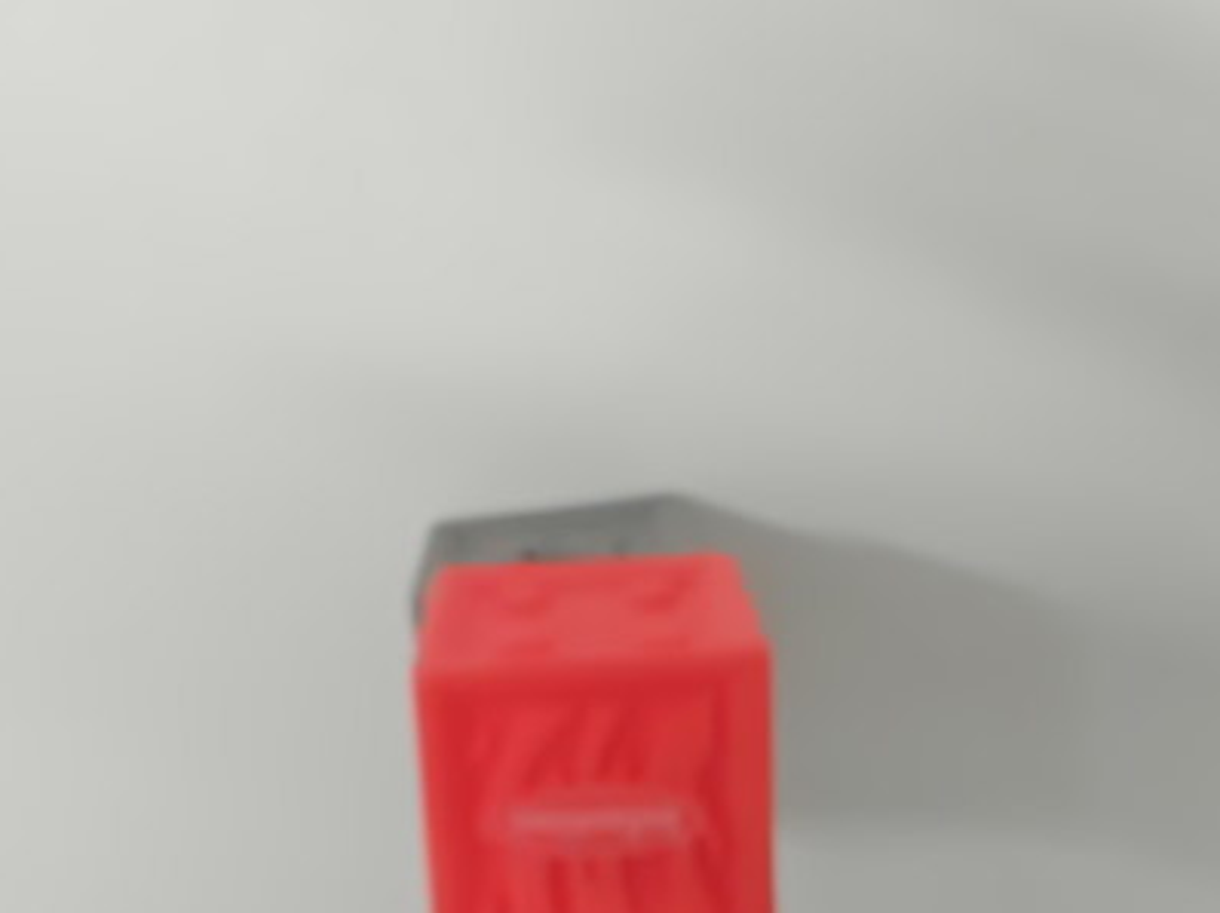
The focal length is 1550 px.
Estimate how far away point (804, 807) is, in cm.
35.0
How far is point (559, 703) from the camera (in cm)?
23.3
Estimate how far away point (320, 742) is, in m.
0.345
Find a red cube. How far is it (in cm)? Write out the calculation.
Position in the image: (590, 690)
Endpoints: (424, 772), (770, 757)
Size in the image = √((770 − 424)² + (772 − 757)²) = 346 px
Physical size ≈ 5.2 cm
Distance from the camera = focal length × physical size / size in the image = 1550 × 5.2 / 346 = 23.3 cm
